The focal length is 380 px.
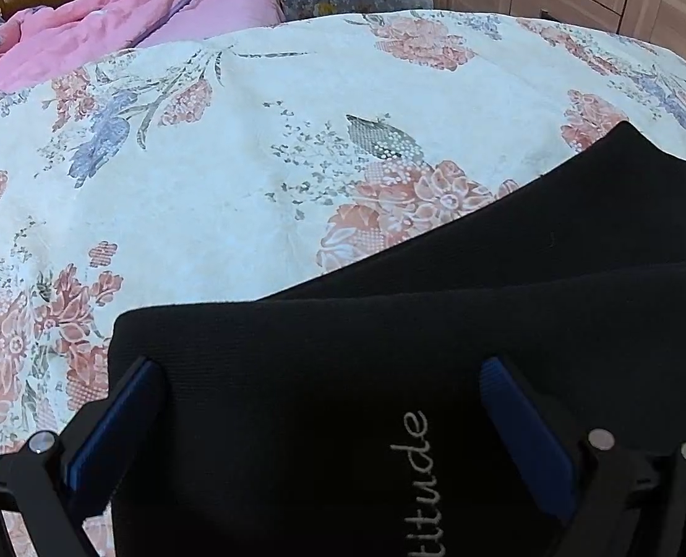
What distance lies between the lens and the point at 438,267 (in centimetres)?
13.7

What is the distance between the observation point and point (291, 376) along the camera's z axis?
3.95 inches

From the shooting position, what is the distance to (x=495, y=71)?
0.860ft

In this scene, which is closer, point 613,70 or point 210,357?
point 210,357

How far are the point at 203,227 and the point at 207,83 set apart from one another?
6.03 inches

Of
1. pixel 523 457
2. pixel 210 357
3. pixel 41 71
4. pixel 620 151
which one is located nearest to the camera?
pixel 523 457

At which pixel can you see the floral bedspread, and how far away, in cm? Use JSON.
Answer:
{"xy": [213, 169], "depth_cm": 20.4}

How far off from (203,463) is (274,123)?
0.657 ft

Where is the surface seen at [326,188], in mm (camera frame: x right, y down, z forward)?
(-8, -46, 192)

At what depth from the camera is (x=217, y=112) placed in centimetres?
23.5

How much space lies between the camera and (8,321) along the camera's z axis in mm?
150

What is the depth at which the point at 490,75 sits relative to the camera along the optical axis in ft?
0.848

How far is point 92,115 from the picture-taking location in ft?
0.852

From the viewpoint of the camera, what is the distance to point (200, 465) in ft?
0.296

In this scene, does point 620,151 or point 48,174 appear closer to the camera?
point 620,151

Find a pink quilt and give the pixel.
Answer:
(15,52)

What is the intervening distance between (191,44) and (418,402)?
1.240 feet

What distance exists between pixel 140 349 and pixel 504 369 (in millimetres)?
106

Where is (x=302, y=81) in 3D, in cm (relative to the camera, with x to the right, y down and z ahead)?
(-2.8, -14.4, 25.2)
